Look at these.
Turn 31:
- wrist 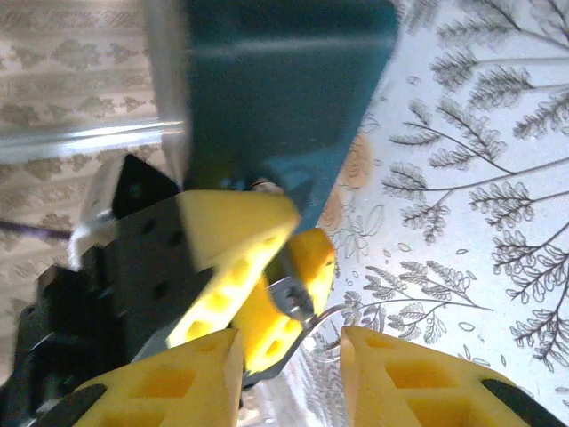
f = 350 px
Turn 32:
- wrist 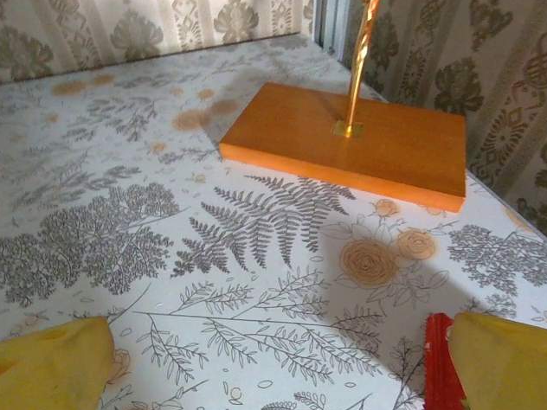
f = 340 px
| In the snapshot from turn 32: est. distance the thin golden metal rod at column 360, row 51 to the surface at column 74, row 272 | 0.273 m |
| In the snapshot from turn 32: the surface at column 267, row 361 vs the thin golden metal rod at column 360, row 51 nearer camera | the surface at column 267, row 361 |
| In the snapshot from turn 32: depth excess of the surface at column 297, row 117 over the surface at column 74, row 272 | 0.096 m |
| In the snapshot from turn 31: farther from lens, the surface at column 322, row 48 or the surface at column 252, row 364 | the surface at column 252, row 364 |
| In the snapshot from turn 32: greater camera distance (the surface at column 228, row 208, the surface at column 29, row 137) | the surface at column 29, row 137 |
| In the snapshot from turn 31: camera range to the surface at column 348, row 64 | 0.111 m |
